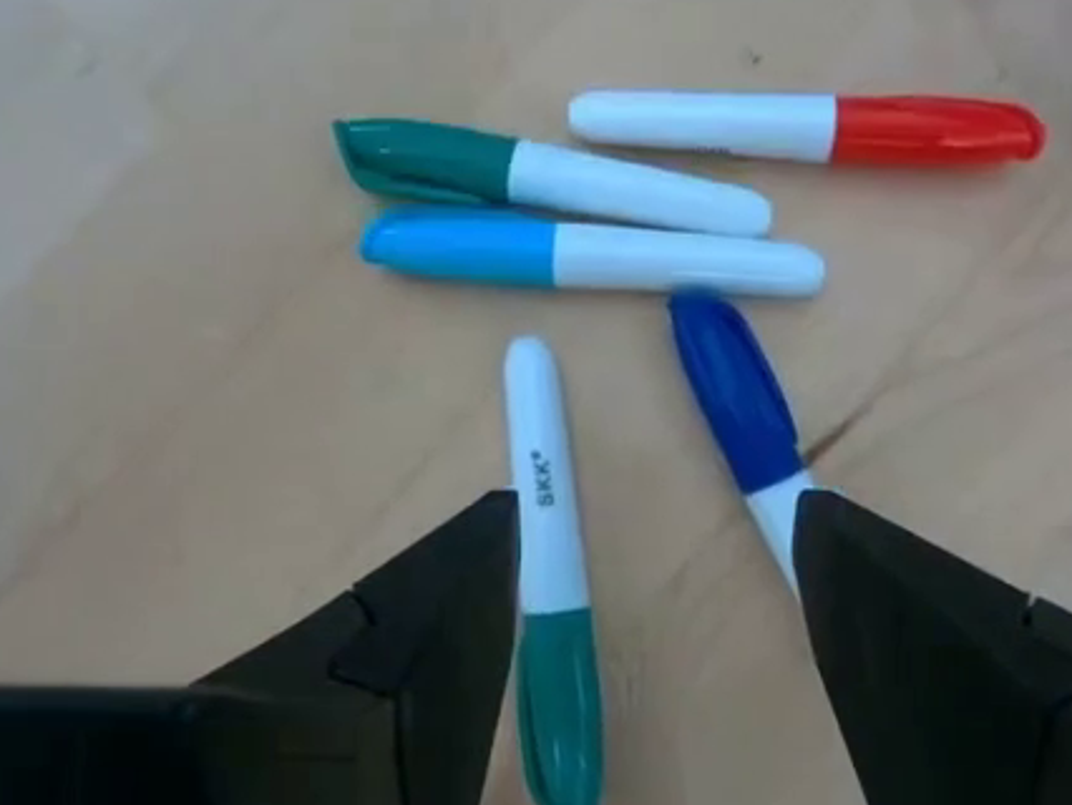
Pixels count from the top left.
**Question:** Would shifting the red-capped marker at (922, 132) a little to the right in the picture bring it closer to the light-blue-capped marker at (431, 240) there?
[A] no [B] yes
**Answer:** [A]

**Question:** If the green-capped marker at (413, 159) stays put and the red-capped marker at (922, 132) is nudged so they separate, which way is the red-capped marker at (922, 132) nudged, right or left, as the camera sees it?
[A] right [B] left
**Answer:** [A]

